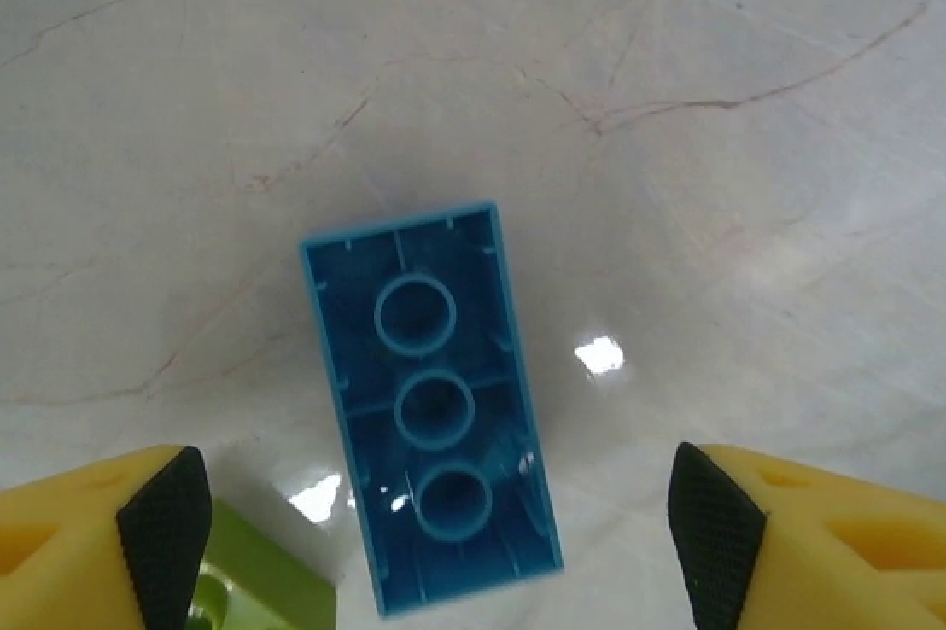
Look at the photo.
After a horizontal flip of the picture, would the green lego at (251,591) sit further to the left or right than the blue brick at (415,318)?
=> right
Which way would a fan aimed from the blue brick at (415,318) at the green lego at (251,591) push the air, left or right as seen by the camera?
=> left
